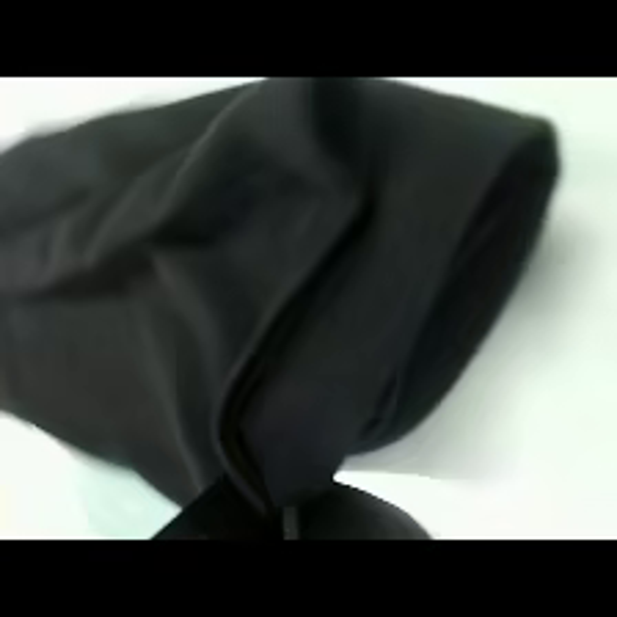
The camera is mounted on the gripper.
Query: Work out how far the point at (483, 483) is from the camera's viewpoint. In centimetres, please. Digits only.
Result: 19.1
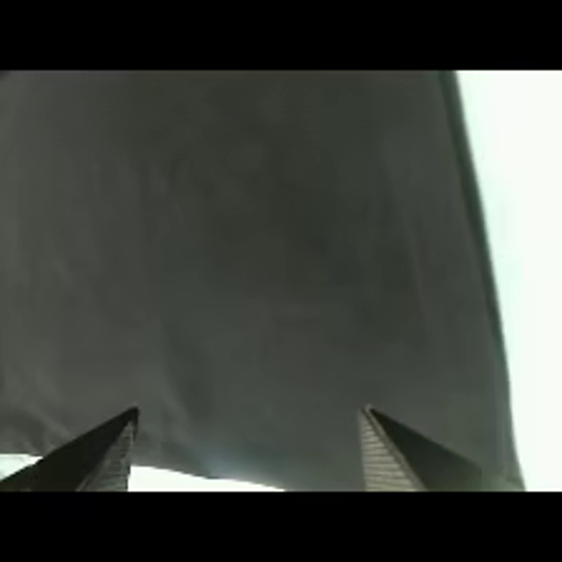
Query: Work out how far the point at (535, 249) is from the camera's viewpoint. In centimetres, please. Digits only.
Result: 15.7
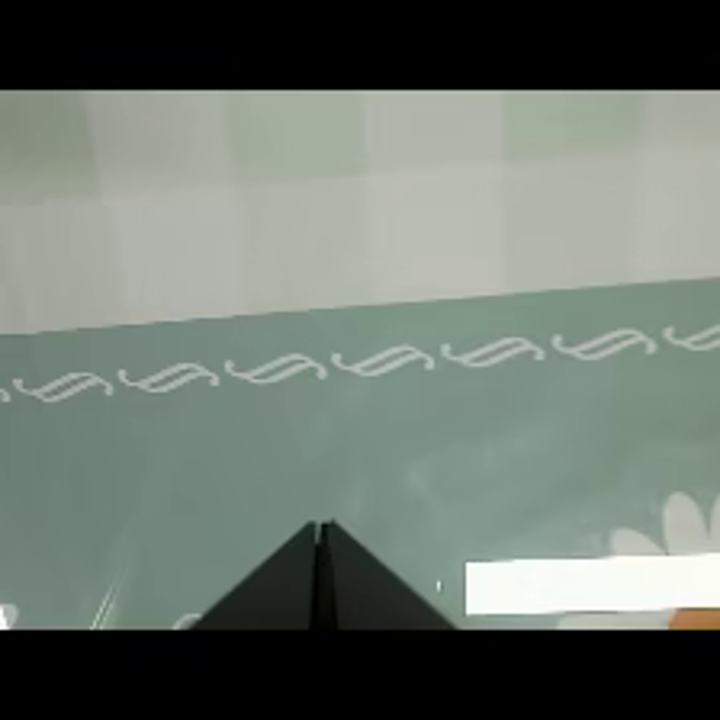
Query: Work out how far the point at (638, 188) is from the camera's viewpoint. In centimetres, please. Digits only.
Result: 23.5
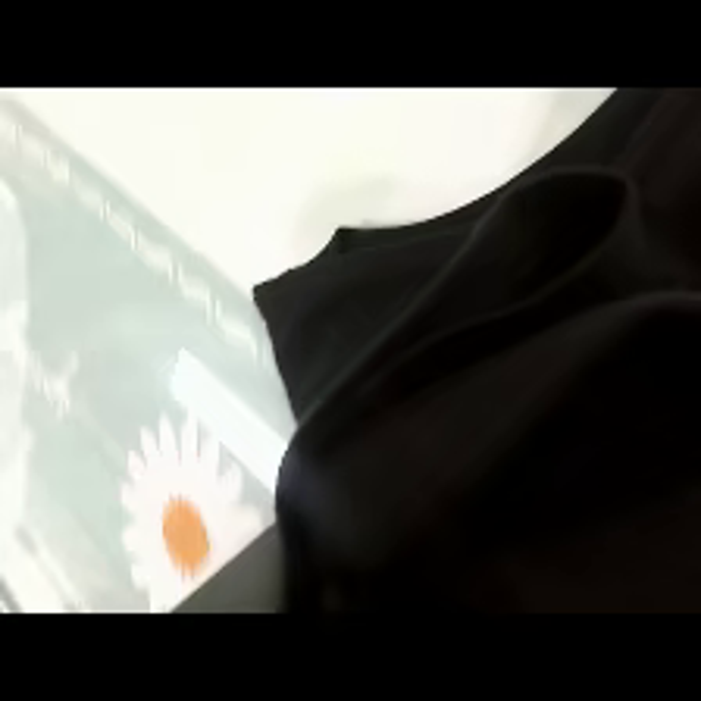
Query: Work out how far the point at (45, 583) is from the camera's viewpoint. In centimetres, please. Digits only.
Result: 52.5
